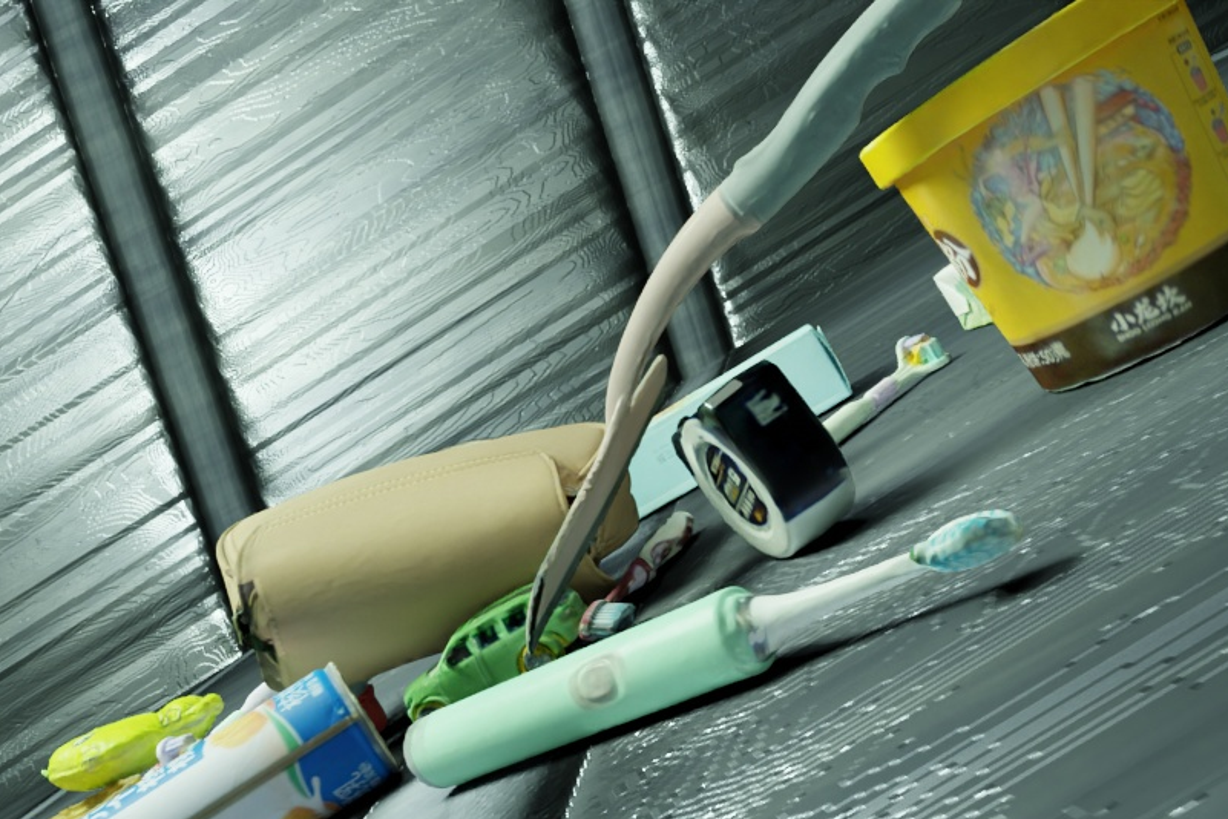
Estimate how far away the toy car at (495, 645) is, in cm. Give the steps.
Edge pixels: (407, 686), (587, 604)
Actual span parallel to the image plane ≈ 8.4 cm
Apparent span = sqrt((587 - 407)^2 + (686 - 604)^2) = 198 px
Focal length ≈ 1410 px
Distance = focal length * actual span / apparent span = 1410 * 8.4 / 198 = 59.8 cm
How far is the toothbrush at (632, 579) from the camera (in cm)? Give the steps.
Edge pixels: (694, 519), (580, 644)
Actual span parallel to the image plane ≈ 7.6 cm
Apparent span = sqrt((694 - 580)^2 + (644 - 519)^2) = 169 px
Distance = focal length * actual span / apparent span = 1410 * 7.6 / 169 = 63.4 cm
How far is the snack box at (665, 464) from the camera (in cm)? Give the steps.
Edge pixels: (631, 481), (839, 359)
Actual span parallel to the image plane ≈ 15.7 cm
Apparent span = sqrt((839 - 631)^2 + (481 - 359)^2) = 241 px
Distance = focal length * actual span / apparent span = 1410 * 15.7 / 241 = 91.9 cm
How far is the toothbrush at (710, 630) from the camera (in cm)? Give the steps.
Edge pixels: (410, 766), (1013, 521)
Actual span parallel to the image plane ≈ 18.9 cm
Apparent span = sqrt((1013 - 410)^2 + (766 - 521)^2) = 651 px
Distance = focal length * actual span / apparent span = 1410 * 18.9 / 651 = 40.9 cm
